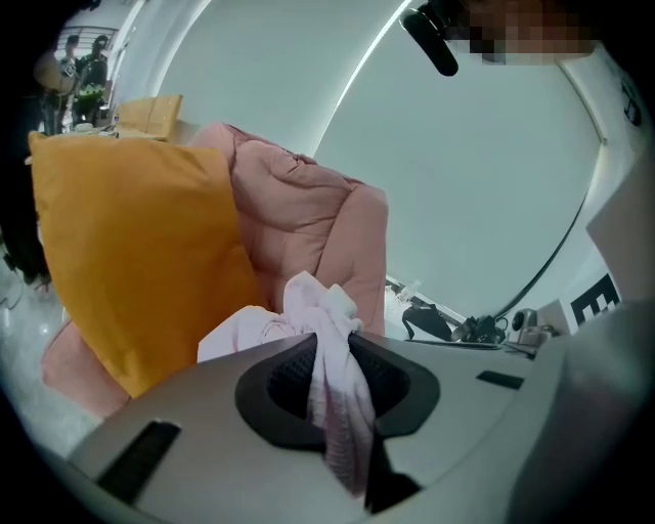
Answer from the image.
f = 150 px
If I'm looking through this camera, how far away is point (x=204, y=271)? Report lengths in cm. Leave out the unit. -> 21.4
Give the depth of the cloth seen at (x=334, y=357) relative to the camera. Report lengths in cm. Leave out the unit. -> 9.4
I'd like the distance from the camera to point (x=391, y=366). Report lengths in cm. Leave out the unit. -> 6.4
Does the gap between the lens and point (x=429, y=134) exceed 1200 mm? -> no
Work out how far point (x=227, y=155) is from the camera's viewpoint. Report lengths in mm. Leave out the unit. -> 346
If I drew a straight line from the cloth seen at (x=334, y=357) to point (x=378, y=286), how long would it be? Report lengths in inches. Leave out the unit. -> 12.3
